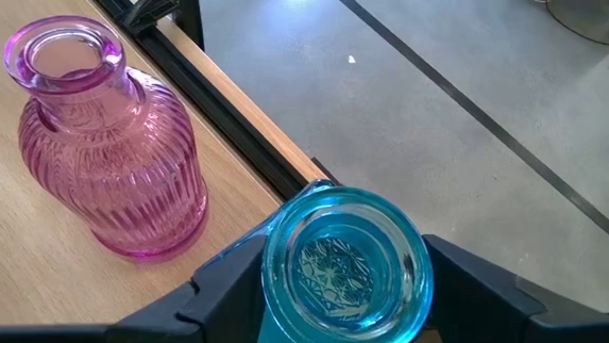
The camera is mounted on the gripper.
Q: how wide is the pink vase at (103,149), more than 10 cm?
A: No
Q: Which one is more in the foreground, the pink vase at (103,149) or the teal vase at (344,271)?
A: teal vase
